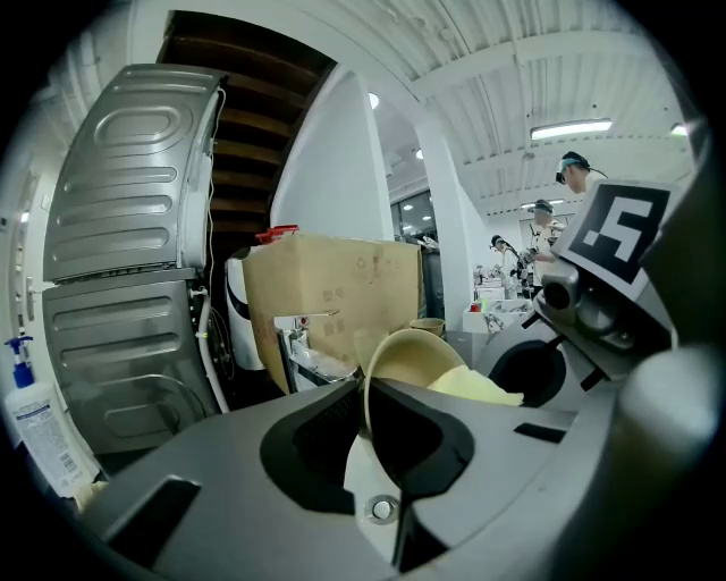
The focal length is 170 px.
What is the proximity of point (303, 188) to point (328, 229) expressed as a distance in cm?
58.7

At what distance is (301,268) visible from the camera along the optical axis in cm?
31.3

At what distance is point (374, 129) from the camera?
33.17 inches

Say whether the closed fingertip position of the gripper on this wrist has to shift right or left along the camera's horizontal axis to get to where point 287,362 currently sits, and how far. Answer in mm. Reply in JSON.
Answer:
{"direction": "left", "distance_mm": 120}

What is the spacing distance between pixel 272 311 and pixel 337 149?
1.198 meters

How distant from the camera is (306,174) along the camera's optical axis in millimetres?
1291

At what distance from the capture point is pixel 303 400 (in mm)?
71

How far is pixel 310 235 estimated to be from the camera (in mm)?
322

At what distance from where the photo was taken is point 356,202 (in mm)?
938

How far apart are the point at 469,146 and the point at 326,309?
3.110 metres

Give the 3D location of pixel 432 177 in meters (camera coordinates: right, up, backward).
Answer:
(0.648, 1.034, -1.360)

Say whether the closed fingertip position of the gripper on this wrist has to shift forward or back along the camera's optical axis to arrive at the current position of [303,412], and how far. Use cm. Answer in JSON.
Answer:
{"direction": "back", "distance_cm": 5.0}

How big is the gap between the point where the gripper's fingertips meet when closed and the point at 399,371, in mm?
41

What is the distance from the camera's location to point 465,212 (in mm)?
1319

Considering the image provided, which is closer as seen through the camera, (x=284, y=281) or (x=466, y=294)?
(x=284, y=281)

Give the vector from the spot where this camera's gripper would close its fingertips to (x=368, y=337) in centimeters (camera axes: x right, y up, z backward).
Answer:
(0.3, -4.5, -22.7)

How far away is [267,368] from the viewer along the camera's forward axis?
56.0 cm

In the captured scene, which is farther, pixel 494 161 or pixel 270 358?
pixel 494 161

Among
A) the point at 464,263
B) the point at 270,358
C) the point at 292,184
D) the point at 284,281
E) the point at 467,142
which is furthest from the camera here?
the point at 467,142

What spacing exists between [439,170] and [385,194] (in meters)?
0.914

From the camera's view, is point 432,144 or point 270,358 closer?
point 270,358

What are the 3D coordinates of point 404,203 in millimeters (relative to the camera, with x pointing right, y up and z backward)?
(1262, 2591, -4804)

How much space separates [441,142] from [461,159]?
1463mm

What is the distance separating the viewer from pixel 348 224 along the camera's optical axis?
1002mm

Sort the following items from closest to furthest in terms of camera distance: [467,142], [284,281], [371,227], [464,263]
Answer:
[284,281]
[371,227]
[464,263]
[467,142]

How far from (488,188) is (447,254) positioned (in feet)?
10.535

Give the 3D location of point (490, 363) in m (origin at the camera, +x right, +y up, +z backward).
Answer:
(0.096, -0.056, -0.105)
